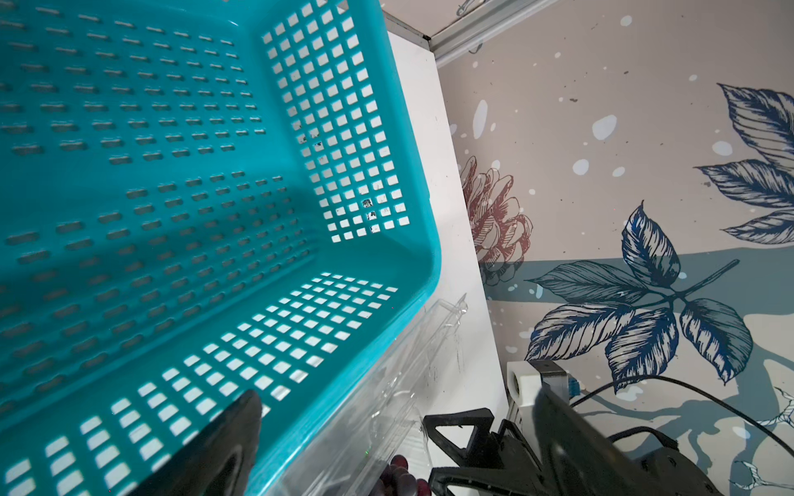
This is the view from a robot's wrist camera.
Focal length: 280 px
How much further along its pointing direction must the tool tip go to reach the level of the teal basket at 221,259? I need it in cm. Just the number. Answer: 10.5
Is the teal basket at 221,259 on the gripper's right or left side? Answer: left
